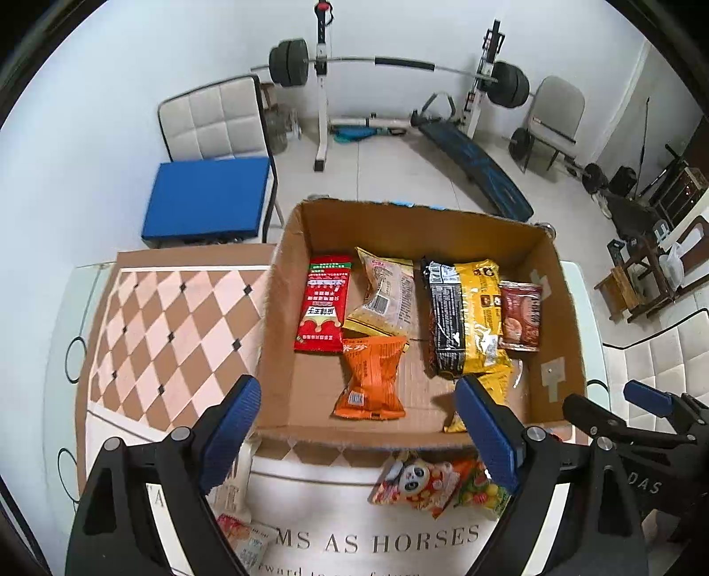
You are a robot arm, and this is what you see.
[INFO] the cardboard box at (284, 310) depth value: 27cm
[INFO] point (282, 385) depth value: 25cm
[INFO] point (455, 160) depth value: 125cm
